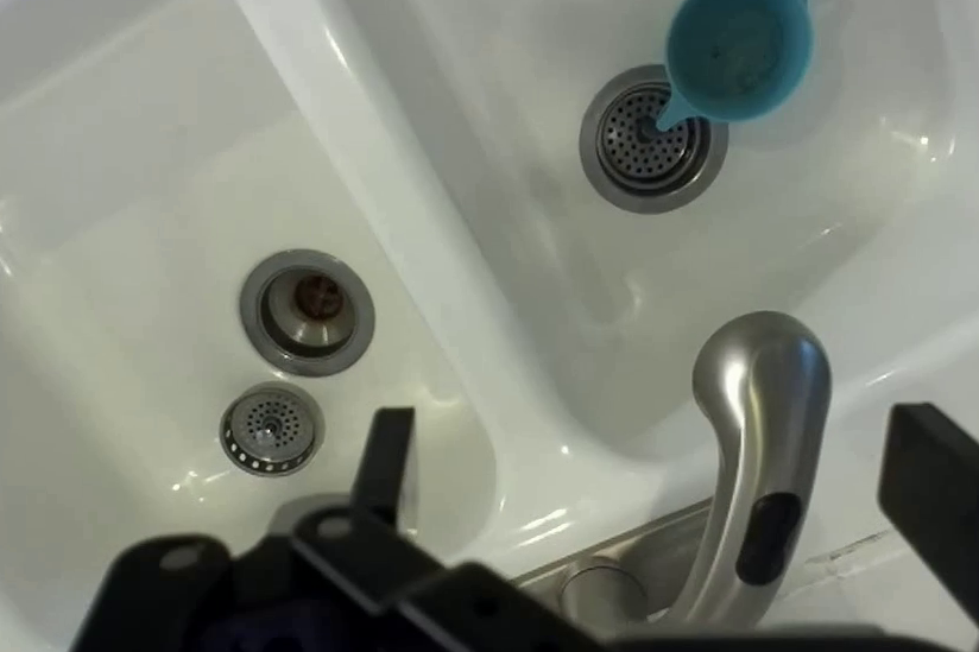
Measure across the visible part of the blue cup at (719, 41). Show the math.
True size ≈ 9.6 cm
Edges: (668, 36), (811, 52)
Size in the image = √((811 − 668)² + (52 − 36)²) = 144 px
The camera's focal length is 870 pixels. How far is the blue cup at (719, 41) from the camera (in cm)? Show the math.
Distance = focal length × true size / size in the image = 870 × 9.6 / 144 = 58.0 cm
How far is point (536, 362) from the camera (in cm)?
56.0
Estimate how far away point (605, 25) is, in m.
0.641
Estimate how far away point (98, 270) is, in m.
0.713
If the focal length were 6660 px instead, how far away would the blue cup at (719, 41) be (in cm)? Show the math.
Distance = focal length × true size / size in the image = 6660 × 9.6 / 144 = 444.0 cm
